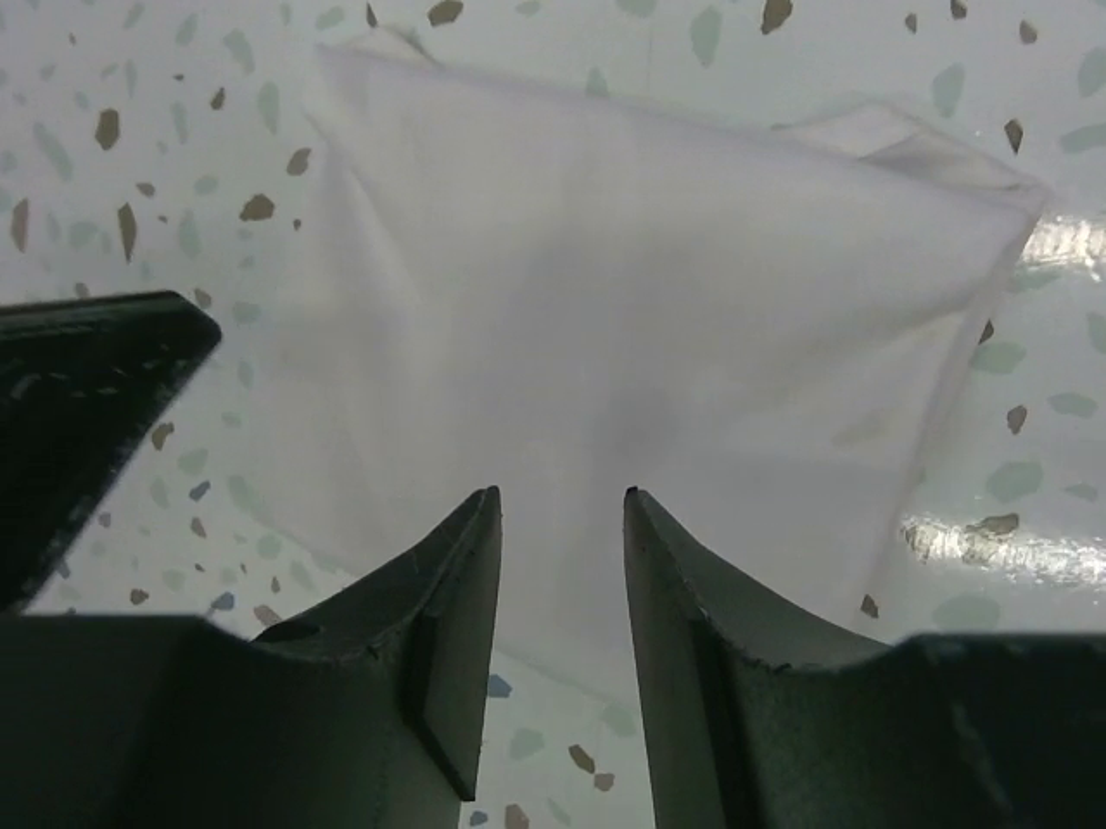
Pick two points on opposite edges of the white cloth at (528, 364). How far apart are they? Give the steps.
Physical size ~ 25.5 cm
Endpoints: (278, 322), (927, 432)
Size in the image = sqrt((927 - 278)**2 + (432 - 322)**2) = 658 px
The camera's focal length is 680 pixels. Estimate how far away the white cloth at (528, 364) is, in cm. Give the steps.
Distance from the camera = focal length * physical size / size in the image = 680 * 25.5 / 658 = 26.4 cm
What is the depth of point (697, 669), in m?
0.067
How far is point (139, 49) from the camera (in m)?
0.290
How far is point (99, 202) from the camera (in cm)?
31.5
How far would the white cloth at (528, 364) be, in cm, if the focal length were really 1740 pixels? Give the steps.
Distance from the camera = focal length * physical size / size in the image = 1740 * 25.5 / 658 = 67.4 cm
